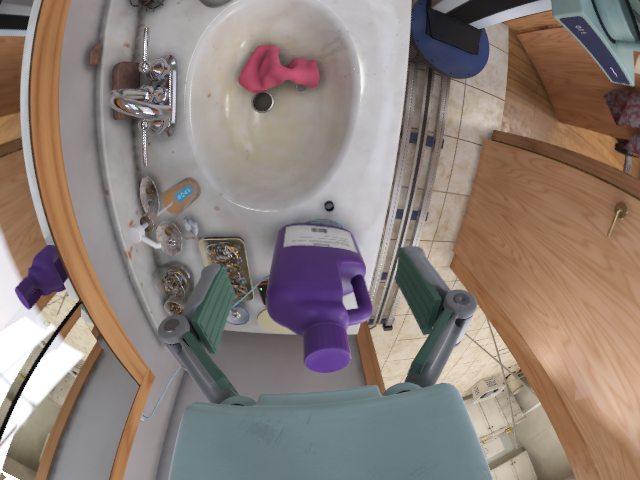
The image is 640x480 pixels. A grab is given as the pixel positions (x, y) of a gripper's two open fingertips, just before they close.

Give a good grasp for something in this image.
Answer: [[185, 231], [201, 215]]

